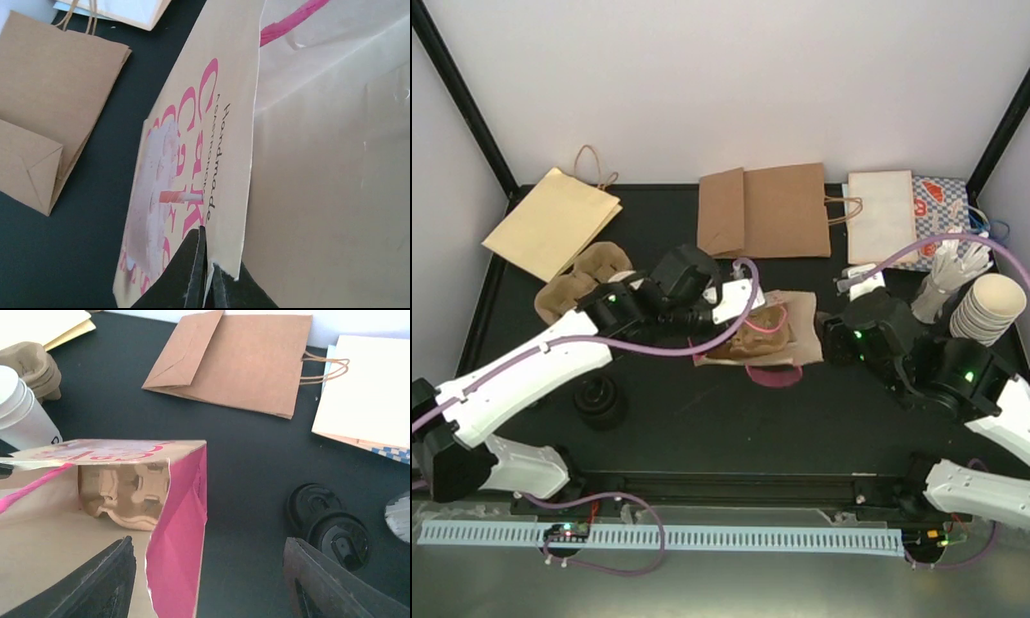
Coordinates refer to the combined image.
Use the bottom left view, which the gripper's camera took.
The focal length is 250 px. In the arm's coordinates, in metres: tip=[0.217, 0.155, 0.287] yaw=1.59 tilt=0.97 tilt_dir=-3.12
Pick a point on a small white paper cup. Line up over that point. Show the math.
Small white paper cup: at (22, 409)
Spot straight below the gripper: (210, 591)
Error right in the image ~ -0.263 m
Error up in the image ~ 0.222 m
Image right, in the arm's axes = (cos(yaw), sin(yaw)) = (cos(1.59), sin(1.59)) = (-0.019, 1.000)
Image up, in the arm's axes = (-sin(yaw), cos(yaw)) = (-1.000, -0.019)
Move = error right * image right + error up * image up = -0.263 * (-0.019, 1.000) + 0.222 * (-1.000, -0.019) = (-0.217, -0.267) m
Target = tip + move = (0.217, 0.155) + (-0.217, -0.267) = (0.000, -0.112) m
Distance to move = sqrt((-0.217)**2 + (-0.267)**2) = 0.344 m
Lined up already (within 0.02 m)? 0.344 >= 0.02, so no
